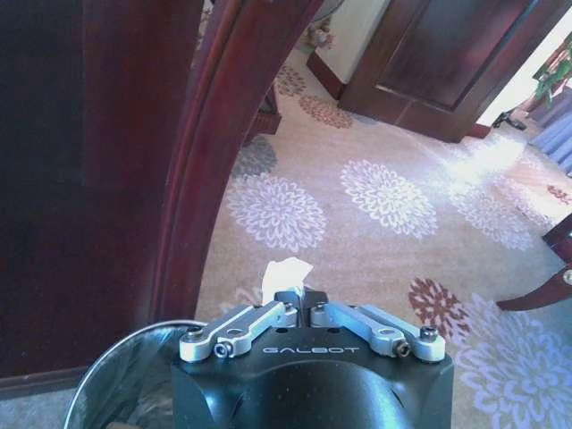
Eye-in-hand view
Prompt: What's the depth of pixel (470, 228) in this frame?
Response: 148.6 centimeters

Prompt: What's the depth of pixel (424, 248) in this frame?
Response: 124.3 centimeters

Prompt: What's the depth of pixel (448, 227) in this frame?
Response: 142.0 centimeters

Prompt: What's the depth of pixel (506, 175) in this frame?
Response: 214.1 centimeters

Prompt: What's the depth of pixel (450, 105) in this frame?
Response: 197.9 centimeters

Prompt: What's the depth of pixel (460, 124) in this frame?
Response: 208.9 centimeters

